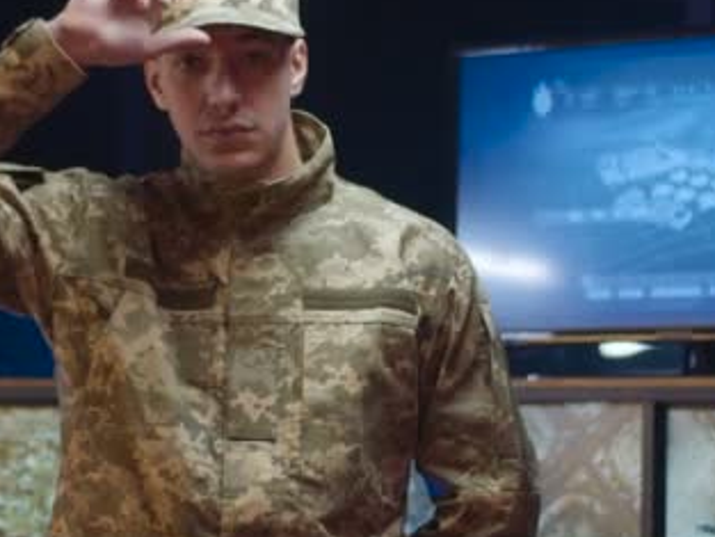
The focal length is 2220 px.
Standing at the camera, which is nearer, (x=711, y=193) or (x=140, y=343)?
(x=140, y=343)

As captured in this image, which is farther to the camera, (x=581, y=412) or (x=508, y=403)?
(x=581, y=412)

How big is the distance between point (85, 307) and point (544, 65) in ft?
4.50

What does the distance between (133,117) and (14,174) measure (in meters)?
2.33

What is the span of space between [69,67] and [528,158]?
149 cm

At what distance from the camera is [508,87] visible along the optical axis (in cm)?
335

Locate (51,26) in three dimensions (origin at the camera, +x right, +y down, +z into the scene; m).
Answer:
(-0.27, -0.21, 1.95)

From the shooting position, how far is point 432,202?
4.14 metres

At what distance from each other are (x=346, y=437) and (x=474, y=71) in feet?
4.54

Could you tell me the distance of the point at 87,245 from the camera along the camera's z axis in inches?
83.9

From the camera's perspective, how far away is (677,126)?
3.23 metres

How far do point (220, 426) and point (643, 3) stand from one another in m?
2.13

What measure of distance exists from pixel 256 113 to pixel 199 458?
333 millimetres

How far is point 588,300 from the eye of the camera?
3.27 m

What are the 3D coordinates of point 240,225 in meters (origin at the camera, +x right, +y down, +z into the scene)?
(-0.11, -0.04, 2.17)

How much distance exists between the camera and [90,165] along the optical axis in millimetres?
4572

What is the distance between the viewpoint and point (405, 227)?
7.27ft

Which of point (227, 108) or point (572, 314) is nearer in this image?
point (227, 108)

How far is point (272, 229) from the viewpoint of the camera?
7.15 feet

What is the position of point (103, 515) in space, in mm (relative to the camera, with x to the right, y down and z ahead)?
(-235, 229, 2054)

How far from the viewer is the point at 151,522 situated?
205cm
